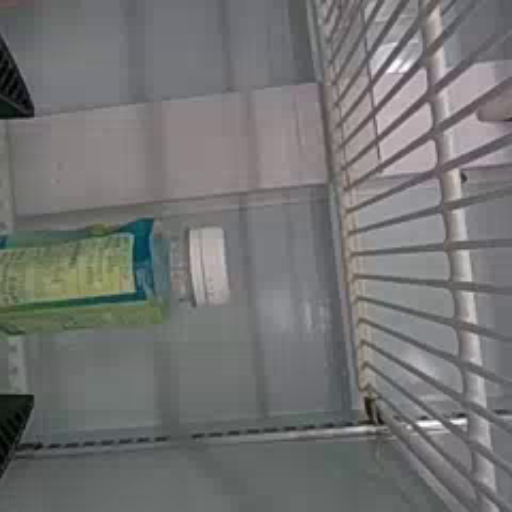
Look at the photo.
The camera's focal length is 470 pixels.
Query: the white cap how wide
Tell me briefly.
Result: 0.018 meters wide.
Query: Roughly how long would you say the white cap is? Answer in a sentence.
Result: I'd put the white cap at 0.037 meters.
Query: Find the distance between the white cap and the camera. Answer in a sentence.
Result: I'd say 0.228 meters.
